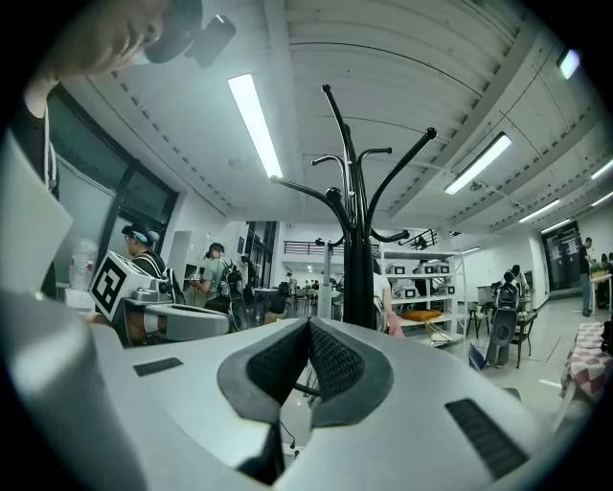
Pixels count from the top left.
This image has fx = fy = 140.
Depth order question: does pixel [330, 183] come after pixel [374, 144] going away from the camera? (yes/no)
yes

I want to know how far pixel [395, 199] is from the camera.
8.4ft

Is pixel [290, 194] out past 12ft from the camera? (yes/no)
no

How much distance separates the camera from pixel [395, 145]?
4.7ft

I'd like the distance from the camera to pixel [229, 179].
7.4ft

Report the depth value at pixel [264, 194].
8.8ft

Find the real distance, not the image one, between pixel [395, 145] and pixel [395, 199].
4.4ft

